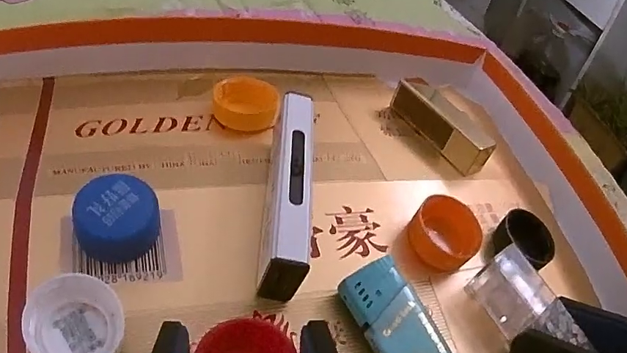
<question>Which direction on screen, down or up, brings the white cap @ (71, 322) to the blue cap @ (116, 210)?
1: up
2: down</question>
<answer>1</answer>
<question>Is the blue cap @ (116, 210) narrower than 1 centimeter or not?
1: No
2: Yes</question>
<answer>1</answer>
